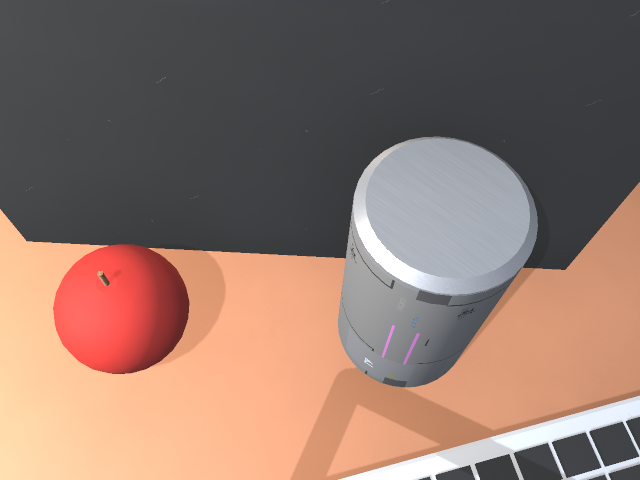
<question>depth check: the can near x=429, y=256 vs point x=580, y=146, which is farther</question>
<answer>Point x=580, y=146.</answer>
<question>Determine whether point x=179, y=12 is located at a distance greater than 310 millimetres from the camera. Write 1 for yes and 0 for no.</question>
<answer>0</answer>
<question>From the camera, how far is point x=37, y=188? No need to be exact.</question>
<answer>295 millimetres.</answer>
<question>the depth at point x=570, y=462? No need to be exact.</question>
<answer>278 millimetres.</answer>
